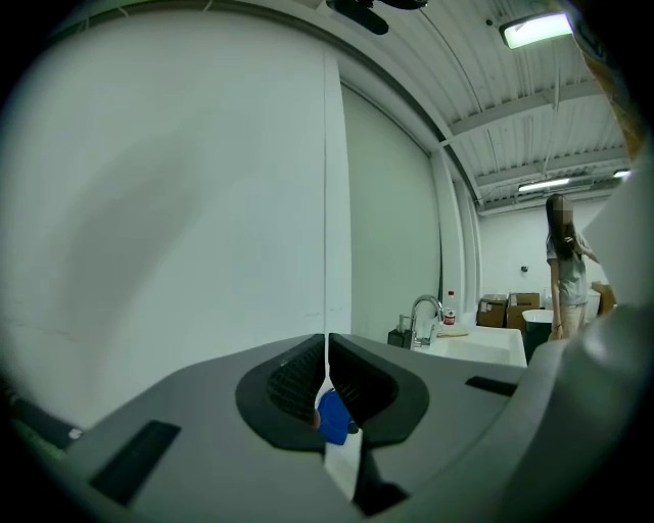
The distance between the camera and the spot at 447,203 comes out to 1588 mm.
Along the camera's viewing axis, the spot at 191,183 is 249 mm out.
The camera is separated from the spot at 250,143 by 319 mm.
From the lens, the spot at 294,169 is about 386 mm away.
From the lens, the spot at 339,214 is about 463 mm away.
